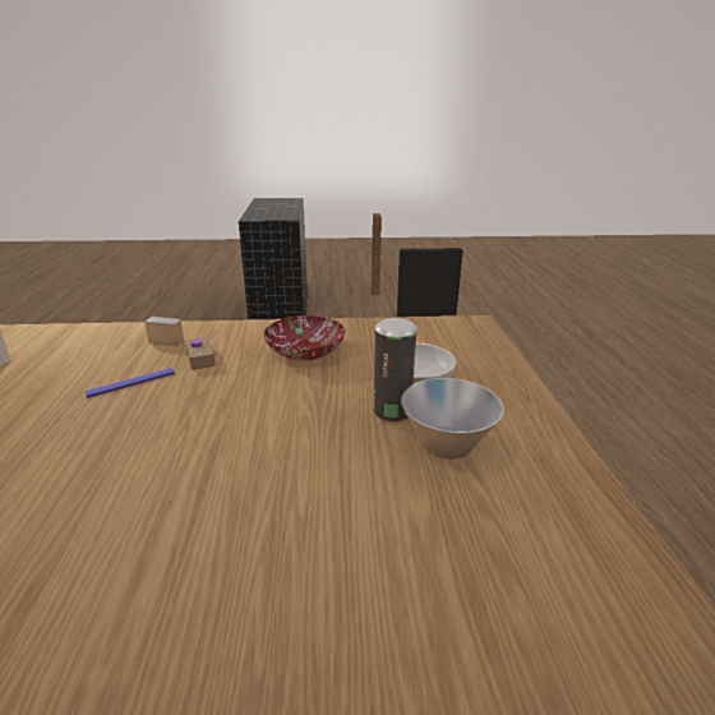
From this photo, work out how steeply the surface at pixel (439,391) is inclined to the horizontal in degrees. 64°
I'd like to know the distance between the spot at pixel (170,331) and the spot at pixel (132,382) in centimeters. 13.9 centimeters
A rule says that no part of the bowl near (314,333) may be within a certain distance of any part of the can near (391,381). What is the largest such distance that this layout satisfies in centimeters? 14.1 centimeters
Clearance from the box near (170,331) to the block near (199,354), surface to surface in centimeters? 3.0 centimeters
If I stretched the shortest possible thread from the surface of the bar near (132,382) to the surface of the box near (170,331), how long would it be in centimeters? 8.8 centimeters
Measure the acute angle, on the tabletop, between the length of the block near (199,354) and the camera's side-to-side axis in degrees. 68°
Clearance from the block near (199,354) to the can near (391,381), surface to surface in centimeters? 28.4 centimeters
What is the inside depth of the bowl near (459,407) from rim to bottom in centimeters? 5.7 centimeters
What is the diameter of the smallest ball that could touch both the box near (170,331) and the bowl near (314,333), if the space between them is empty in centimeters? 15.5 centimeters
